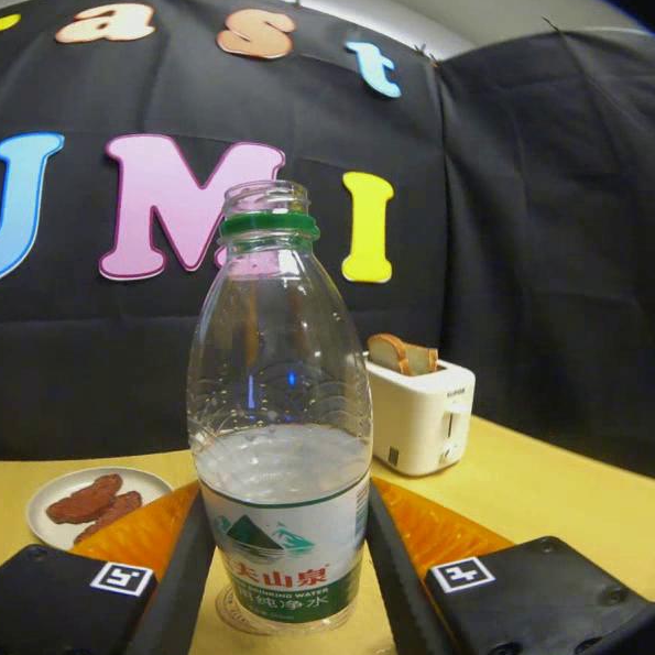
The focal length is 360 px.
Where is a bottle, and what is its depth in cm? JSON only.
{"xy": [282, 422], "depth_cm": 10.1}
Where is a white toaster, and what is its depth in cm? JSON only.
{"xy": [423, 417], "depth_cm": 43.5}
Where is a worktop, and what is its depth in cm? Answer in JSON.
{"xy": [572, 510], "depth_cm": 31.0}
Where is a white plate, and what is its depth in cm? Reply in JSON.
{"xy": [50, 499], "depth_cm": 34.7}
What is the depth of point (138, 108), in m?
0.503
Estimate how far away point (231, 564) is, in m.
0.108
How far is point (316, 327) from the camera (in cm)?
10.6
